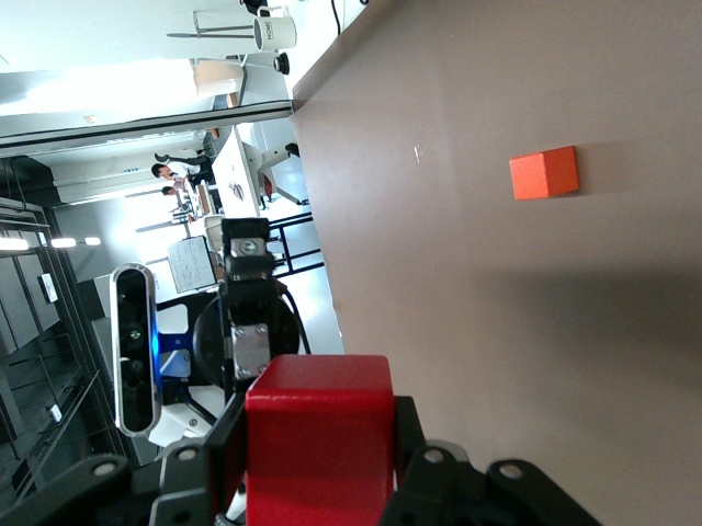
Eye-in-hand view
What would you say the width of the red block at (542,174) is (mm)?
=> ~48 mm.
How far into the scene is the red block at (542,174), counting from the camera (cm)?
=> ~46.3 cm.
